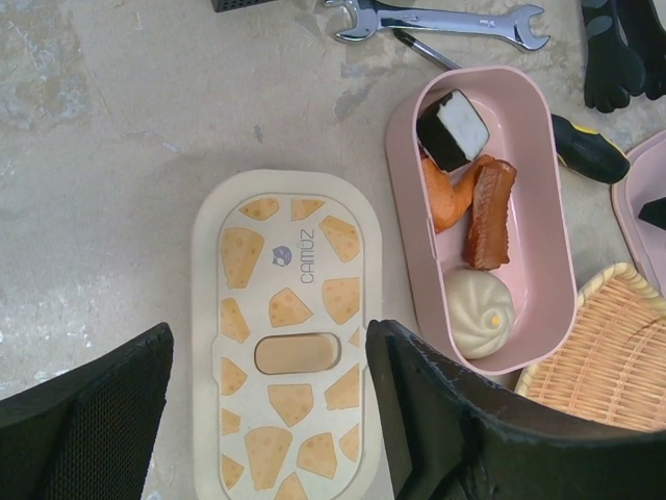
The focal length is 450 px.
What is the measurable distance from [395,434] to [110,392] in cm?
7.9

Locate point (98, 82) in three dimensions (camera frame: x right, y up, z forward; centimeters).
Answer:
(-13.2, 9.4, 24.1)

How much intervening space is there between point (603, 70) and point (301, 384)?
311 millimetres

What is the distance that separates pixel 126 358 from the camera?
104 millimetres

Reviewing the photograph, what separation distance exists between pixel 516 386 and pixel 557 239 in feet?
0.345

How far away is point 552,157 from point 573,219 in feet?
0.284

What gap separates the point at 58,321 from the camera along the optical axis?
0.237 metres

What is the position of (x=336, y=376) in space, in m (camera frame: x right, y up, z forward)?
(0.001, -0.067, 0.237)

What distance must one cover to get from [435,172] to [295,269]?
0.119 meters

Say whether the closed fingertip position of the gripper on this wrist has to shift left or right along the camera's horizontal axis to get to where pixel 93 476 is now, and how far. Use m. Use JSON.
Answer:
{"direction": "left", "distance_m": 0.030}

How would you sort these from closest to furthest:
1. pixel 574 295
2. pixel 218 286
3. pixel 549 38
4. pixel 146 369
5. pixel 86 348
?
pixel 146 369 → pixel 218 286 → pixel 86 348 → pixel 574 295 → pixel 549 38

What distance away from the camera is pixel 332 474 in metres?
0.237

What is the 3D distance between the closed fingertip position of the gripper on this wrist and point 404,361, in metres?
0.044

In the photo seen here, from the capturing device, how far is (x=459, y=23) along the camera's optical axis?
12.43 inches

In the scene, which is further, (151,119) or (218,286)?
(151,119)

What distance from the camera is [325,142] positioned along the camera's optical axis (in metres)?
0.288

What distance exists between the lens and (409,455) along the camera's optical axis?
4.61 inches

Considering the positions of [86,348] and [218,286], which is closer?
[218,286]

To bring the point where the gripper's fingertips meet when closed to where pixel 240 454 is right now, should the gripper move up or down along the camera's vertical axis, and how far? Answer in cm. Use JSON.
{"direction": "down", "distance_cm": 7.7}

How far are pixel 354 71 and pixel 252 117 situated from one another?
0.248ft

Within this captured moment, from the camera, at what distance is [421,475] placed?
0.107 meters

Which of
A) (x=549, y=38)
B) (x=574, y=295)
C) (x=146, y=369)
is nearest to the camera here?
(x=146, y=369)

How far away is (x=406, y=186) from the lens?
0.916 ft

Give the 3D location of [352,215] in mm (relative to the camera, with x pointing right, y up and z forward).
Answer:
(10, 19, 241)

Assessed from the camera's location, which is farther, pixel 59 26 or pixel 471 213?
pixel 471 213

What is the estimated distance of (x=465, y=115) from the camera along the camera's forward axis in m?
0.289

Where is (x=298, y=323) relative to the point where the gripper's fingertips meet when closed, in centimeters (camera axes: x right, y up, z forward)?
(0.0, -1.2, 8.2)
